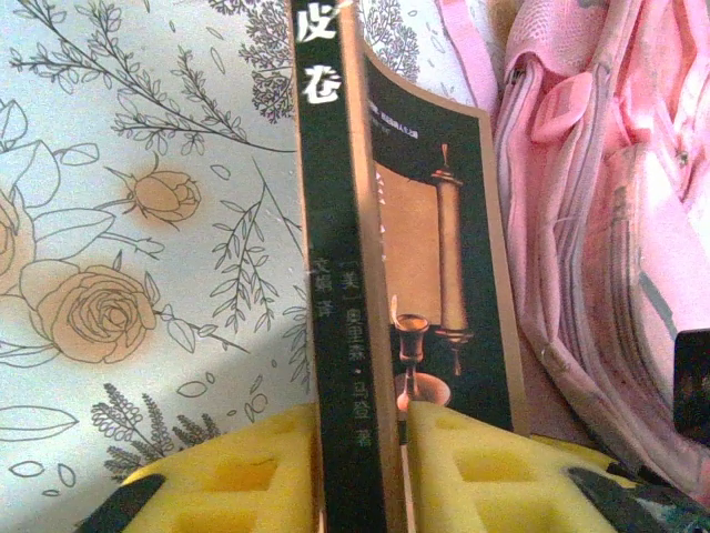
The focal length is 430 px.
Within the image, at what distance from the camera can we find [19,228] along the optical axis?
0.109 m

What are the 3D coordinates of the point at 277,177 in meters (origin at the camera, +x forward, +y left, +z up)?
(0.159, 0.030, 0.033)

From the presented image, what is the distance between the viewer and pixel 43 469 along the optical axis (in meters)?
0.107

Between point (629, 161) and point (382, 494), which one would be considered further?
point (629, 161)

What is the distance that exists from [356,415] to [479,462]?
0.91 inches

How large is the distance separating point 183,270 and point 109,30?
0.074m

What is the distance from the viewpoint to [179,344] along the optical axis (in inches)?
5.16

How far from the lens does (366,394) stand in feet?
0.220

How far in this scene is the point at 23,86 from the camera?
0.112 m

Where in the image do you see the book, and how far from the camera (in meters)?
(444, 278), 0.174 meters

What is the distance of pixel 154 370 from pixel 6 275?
0.044 metres

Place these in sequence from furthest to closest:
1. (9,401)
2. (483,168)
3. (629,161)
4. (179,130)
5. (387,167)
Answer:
1. (629,161)
2. (483,168)
3. (387,167)
4. (179,130)
5. (9,401)

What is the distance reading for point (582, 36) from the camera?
245mm

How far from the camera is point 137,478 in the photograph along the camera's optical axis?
6.5 centimetres

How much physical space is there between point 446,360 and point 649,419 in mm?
128

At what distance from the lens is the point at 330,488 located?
0.222 feet

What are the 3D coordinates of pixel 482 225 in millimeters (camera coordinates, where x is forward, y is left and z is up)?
(194, -55, 19)

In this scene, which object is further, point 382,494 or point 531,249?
point 531,249
